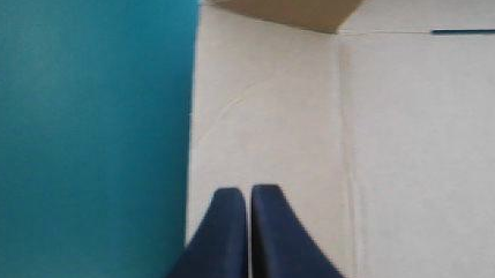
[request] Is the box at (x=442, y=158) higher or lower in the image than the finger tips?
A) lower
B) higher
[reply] B) higher
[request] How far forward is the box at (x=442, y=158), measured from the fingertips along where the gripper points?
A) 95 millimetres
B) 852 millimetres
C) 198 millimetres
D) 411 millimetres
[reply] C) 198 millimetres
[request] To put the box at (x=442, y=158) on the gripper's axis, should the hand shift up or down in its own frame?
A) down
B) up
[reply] A) down
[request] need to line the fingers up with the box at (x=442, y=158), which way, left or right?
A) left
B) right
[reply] B) right
